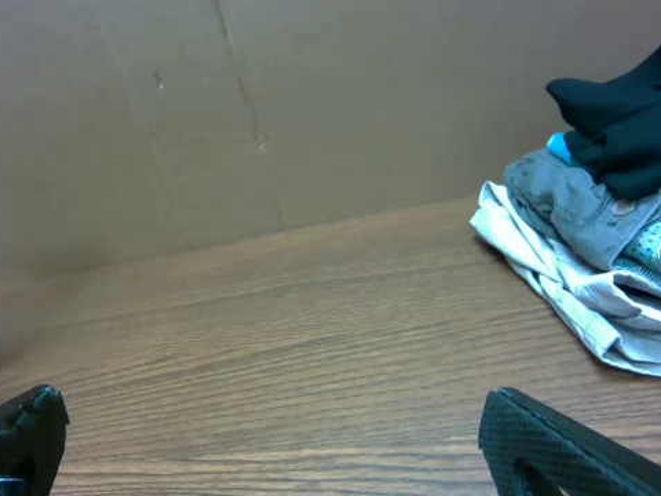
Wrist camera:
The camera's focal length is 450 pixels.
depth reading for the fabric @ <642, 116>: 34.5 centimetres.
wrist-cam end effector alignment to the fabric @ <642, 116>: Right: 28.7 centimetres; up: 2.0 centimetres.
